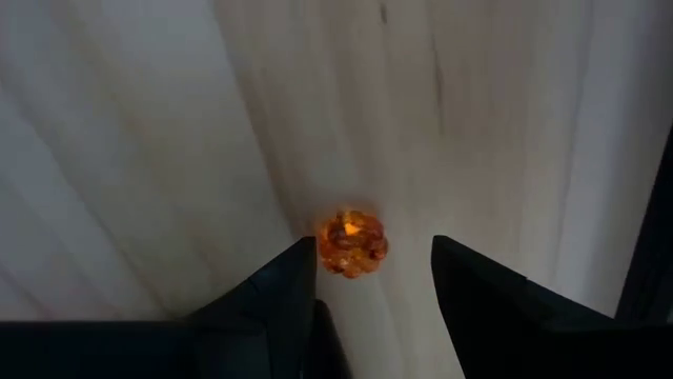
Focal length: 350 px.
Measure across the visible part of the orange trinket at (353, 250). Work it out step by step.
True size ≈ 2.4 cm
Opposite edges: (342, 211), (361, 275)
Apparent size = √((361 - 342)² + (275 - 211)²) = 67 px
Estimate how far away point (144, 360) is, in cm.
3.8
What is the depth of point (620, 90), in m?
0.106
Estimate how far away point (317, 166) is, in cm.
10.7
